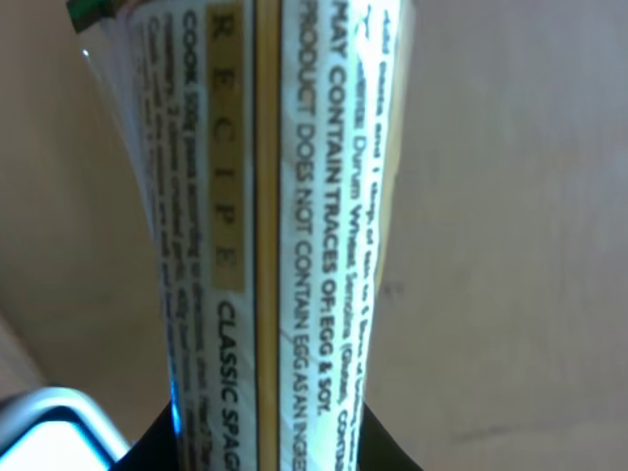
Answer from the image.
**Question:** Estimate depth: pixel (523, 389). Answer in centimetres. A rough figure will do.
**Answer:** 21cm

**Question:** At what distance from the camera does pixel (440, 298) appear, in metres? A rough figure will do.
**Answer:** 0.21m

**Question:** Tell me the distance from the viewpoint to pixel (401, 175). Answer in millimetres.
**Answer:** 189mm

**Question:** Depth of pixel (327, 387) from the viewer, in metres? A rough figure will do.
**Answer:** 0.06m

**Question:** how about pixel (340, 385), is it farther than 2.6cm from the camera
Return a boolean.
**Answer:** true

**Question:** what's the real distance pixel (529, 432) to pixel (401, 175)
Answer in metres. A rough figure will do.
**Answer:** 0.15m

